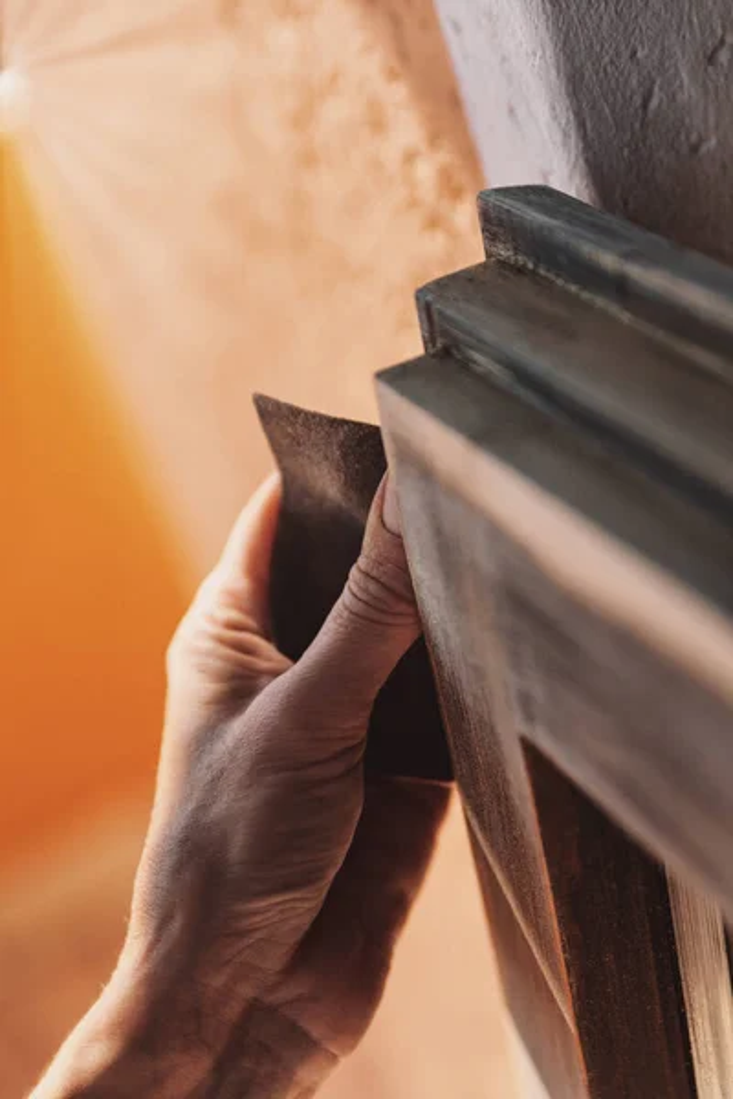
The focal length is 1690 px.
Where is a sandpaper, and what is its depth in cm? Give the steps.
Location: (325, 561)
Edges: (284, 403), (409, 773)
Size in the image = sqrt((409 - 284)^2 + (773 - 403)^2) = 391 px
True size ≈ 10.5 cm
Depth = focal length * true size / size in the image = 1690 * 10.5 / 391 = 45.4 cm
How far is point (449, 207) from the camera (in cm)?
45.0
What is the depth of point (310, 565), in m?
0.469
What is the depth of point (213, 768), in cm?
43.2
